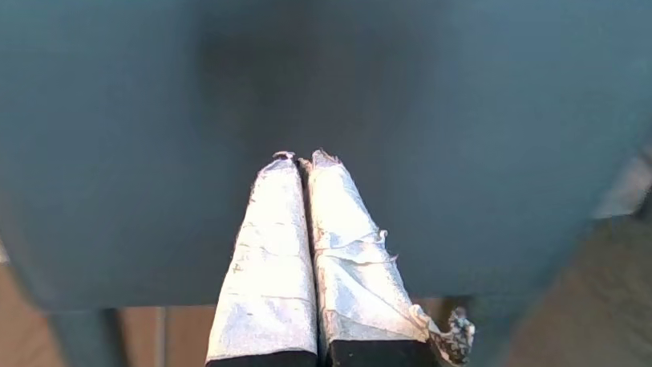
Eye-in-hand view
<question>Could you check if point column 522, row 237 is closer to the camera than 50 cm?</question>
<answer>yes</answer>
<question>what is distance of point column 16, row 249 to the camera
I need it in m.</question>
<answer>around 0.287 m</answer>
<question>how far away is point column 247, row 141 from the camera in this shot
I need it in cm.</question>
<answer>around 25.4 cm</answer>
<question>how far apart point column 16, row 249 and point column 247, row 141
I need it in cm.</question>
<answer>around 16.1 cm</answer>
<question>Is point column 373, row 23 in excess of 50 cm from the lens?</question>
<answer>no</answer>
